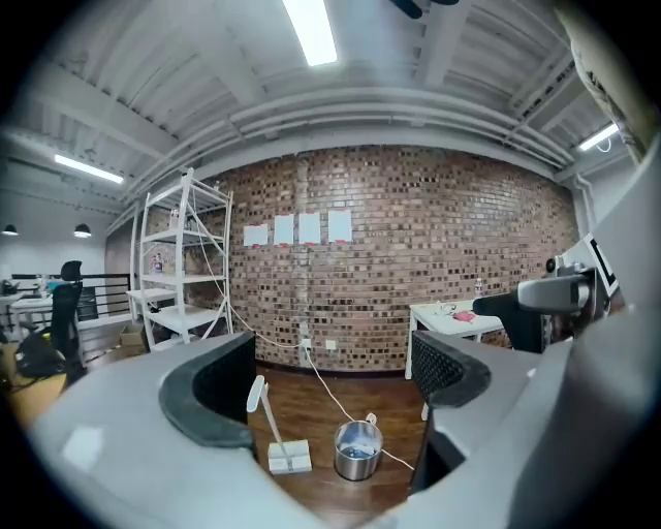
At what distance from the camera does the point at <291, 172> appear (m)?
Roughly 1.50 meters.
Please tell me the depth of the point at <425, 268> as seen from the camera. Give it in m.
Estimated at 1.30 meters.
Distance between the point at <363, 196> and the point at <327, 183> please
Give it in m.
Looks like 0.37 meters.
From where this photo was taken, how far away is the point at <463, 164> (m)?
Roughly 1.27 meters.
The point at <463, 164> and the point at <381, 194>: distance (m)?
Roughly 1.07 meters.
